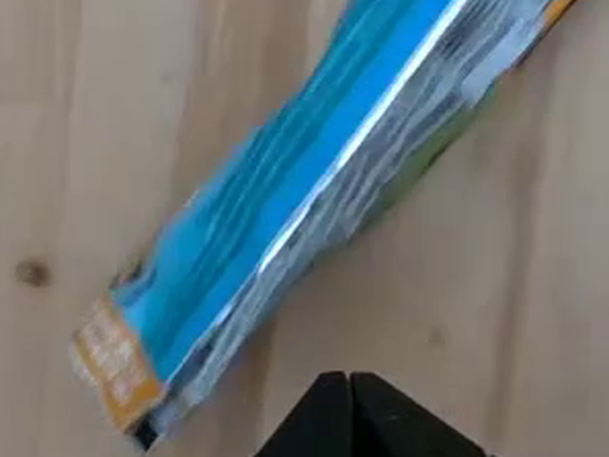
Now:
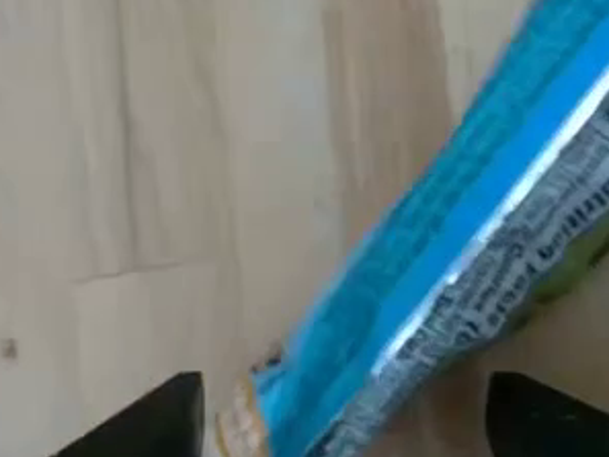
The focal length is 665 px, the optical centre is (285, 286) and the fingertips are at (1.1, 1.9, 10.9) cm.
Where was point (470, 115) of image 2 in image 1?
[342, 33]
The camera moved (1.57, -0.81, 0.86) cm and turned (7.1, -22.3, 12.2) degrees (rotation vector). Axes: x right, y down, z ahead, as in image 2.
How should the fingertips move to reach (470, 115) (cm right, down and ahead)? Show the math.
In image 1: (342, 33)
Lens distortion: small
Without the rotation = (342, 33) rotated by (-7.1, 22.3, -12.2) degrees = (563, 69)
Shift in x = 563 - 470 = 93 px
Pixels from centre = 563 - 285 = 278 px
Depth = (focal length * move right - pixels from centre * move ahead) / shift = (665 * 1.57 - 278 * 0.86) / 93 = (1044.05 - 239.08) / 93 = 804.97 / 93 = 8.7 cm
Right of the camera = (x - centre x) * depth / focal length = (470 - 285) * 8.7 / 665 = 2.4 cm
Down from the camera = (y - centre y) * depth / focal length = (115 - 286) * 8.7 / 665 = -2.2 cm
Offset = (right, down, depth) - fingertips = (2.4, -2.2, 8.7) - (1.1, 1.9, 10.9) = (1.3, -4.1, -2.2) cm
Between the fingers? no
